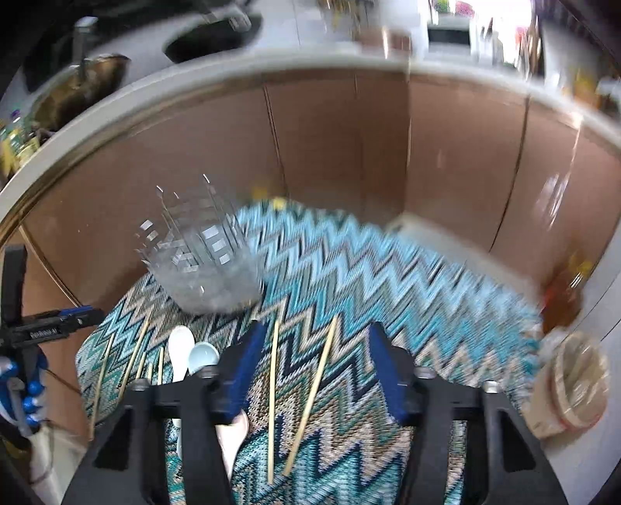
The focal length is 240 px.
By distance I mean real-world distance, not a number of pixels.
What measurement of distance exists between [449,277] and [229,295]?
1.008 ft

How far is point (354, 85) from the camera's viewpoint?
0.532 metres

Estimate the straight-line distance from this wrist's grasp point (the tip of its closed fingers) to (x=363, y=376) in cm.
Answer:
14.0

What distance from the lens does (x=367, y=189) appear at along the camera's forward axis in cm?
80.0

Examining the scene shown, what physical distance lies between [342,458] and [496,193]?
89.7 centimetres

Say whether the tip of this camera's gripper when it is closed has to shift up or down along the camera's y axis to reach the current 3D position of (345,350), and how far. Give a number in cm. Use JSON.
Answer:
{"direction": "down", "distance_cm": 6.1}

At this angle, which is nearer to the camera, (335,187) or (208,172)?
(208,172)

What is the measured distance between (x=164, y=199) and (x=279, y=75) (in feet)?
1.155

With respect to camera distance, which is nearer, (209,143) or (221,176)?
(209,143)

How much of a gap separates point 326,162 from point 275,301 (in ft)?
1.478

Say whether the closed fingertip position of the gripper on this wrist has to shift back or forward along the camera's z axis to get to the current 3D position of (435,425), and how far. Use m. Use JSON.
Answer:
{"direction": "back", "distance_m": 0.080}

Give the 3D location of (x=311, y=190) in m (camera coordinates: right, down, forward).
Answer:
(-0.014, -0.199, 0.630)

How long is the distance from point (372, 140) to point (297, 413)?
2.501 feet

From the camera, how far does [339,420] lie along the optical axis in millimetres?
198

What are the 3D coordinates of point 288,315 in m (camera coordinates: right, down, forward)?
(-0.035, 0.066, 0.302)

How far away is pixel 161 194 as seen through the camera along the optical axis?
368 mm

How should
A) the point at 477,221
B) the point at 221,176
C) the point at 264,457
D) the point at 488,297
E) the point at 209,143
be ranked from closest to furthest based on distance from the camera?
1. the point at 264,457
2. the point at 488,297
3. the point at 209,143
4. the point at 221,176
5. the point at 477,221

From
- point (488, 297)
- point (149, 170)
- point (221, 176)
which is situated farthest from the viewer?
point (221, 176)

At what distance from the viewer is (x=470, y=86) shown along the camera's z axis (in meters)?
0.490

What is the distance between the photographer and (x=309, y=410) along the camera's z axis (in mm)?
209

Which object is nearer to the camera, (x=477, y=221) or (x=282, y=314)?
(x=282, y=314)

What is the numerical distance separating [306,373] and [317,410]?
0.044 metres

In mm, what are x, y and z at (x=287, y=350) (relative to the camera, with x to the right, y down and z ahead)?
(-34, 100, 265)

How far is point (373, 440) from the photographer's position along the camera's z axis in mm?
177

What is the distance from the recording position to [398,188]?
0.940 m

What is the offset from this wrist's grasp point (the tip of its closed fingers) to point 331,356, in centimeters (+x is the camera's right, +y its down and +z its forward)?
(1.6, 6.7, 12.6)

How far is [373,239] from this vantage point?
1.272 feet
